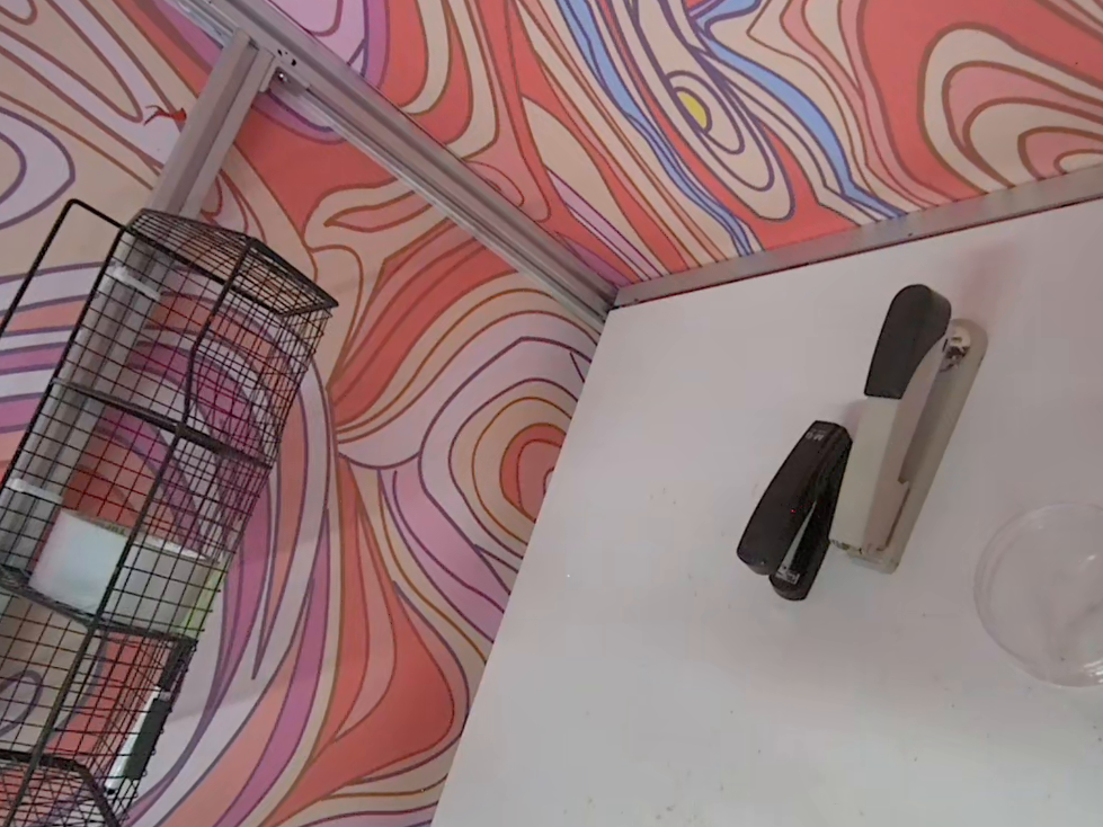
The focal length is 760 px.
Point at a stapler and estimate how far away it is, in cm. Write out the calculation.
Position in the image: (925, 359)
Endpoints: (848, 554), (948, 301)
Size in the image = √((948 − 848)² + (554 − 301)²) = 272 px
True size ≈ 14.9 cm
Distance from the camera = focal length × true size / size in the image = 760 × 14.9 / 272 = 41.6 cm
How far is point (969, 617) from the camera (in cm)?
40.6
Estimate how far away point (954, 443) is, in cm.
45.2
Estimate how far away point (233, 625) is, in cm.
64.2
